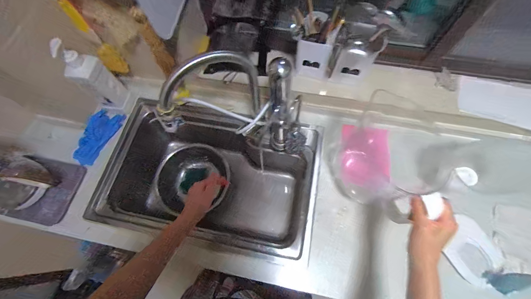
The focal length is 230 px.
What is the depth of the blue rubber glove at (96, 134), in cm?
77.0
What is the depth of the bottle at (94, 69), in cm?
70.4
